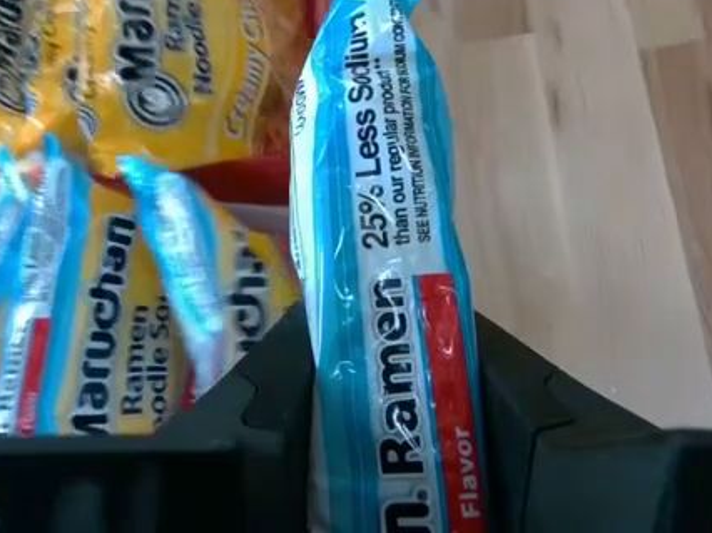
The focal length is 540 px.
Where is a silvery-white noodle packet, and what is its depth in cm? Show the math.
Pixel: (390, 218)
Edge pixels: (295, 255), (458, 242)
Span in pixels = √((458 − 295)² + (255 − 242)²) = 164 px
True span ≈ 2.5 cm
Depth = focal length × true span / span in pixels = 540 × 2.5 / 164 = 8.2 cm
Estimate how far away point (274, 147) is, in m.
0.215
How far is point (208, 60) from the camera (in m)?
0.203
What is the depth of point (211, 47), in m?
0.205
